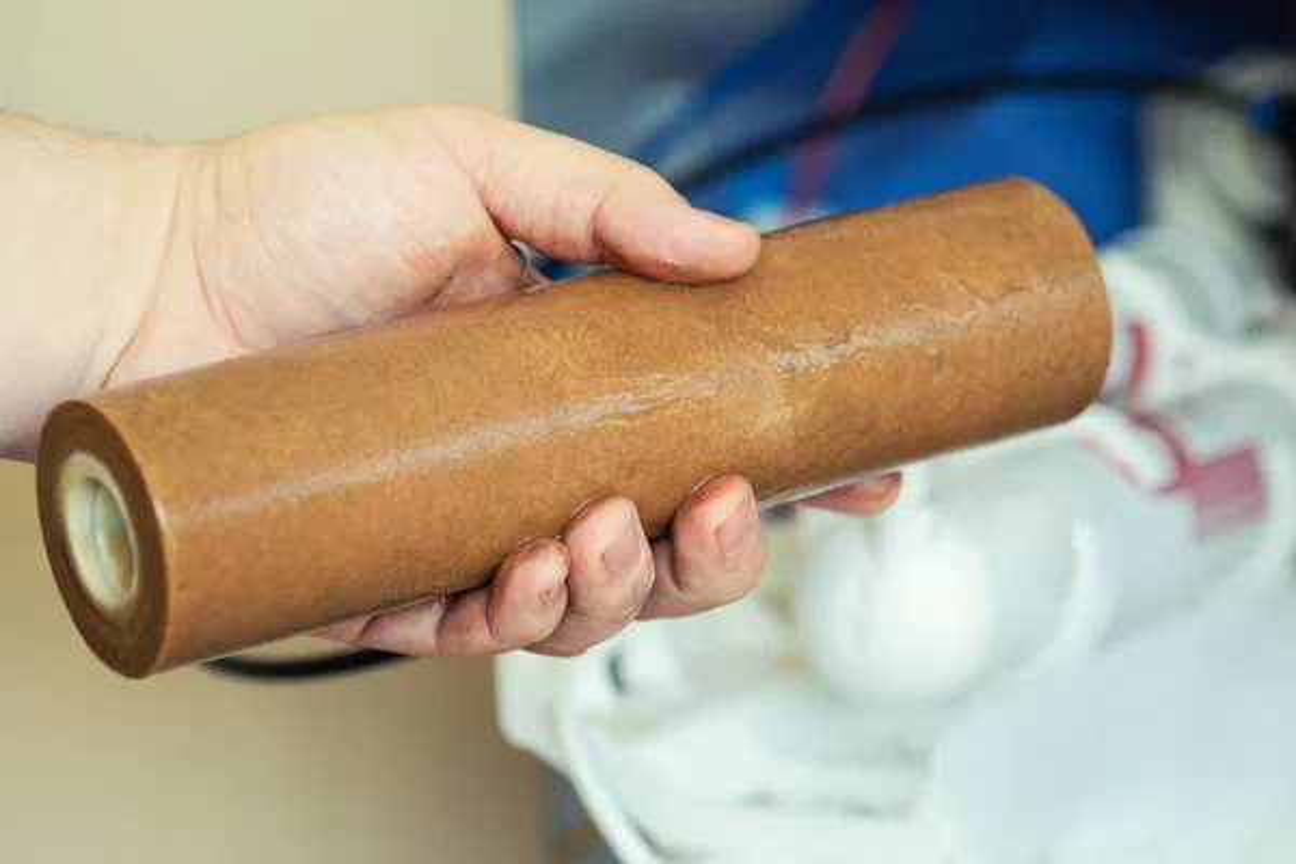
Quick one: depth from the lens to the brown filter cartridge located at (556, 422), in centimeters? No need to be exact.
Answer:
53 centimeters
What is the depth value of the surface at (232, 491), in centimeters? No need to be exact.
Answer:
50 centimeters
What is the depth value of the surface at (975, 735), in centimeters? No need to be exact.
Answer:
69 centimeters
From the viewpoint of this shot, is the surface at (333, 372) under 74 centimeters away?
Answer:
Yes
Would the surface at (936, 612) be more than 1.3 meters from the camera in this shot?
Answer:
No
